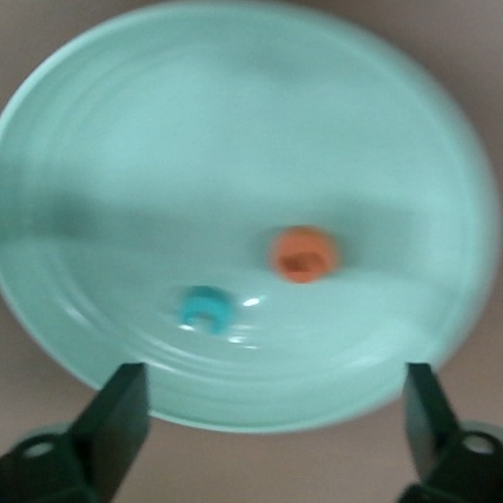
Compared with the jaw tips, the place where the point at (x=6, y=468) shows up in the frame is lower.
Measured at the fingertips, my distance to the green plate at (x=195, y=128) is 10 centimeters.
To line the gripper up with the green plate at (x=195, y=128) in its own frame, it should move 3 centimeters to the left and 8 centimeters up.
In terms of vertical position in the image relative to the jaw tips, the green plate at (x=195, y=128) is further up.
